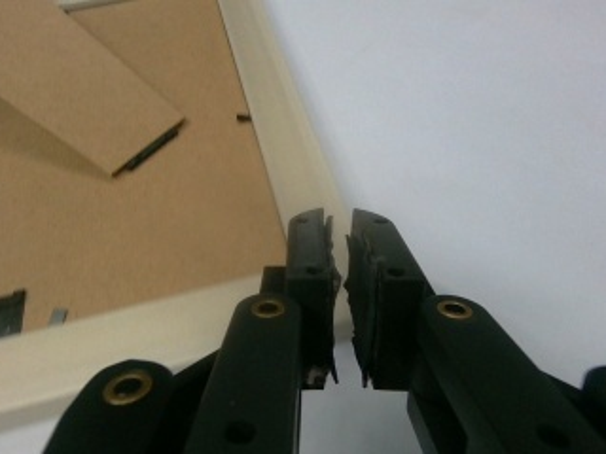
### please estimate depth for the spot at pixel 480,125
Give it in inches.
From the viewpoint of this photo, the spot at pixel 480,125 is 7.8 inches away.

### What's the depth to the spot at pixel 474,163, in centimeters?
Looking through the camera, the spot at pixel 474,163 is about 18.4 centimeters away.

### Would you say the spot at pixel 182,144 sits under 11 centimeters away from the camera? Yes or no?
No

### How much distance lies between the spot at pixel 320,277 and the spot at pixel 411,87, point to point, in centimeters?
The direct distance between the spot at pixel 320,277 and the spot at pixel 411,87 works out to 17.0 centimeters.

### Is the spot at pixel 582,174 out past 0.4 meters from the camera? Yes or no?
No

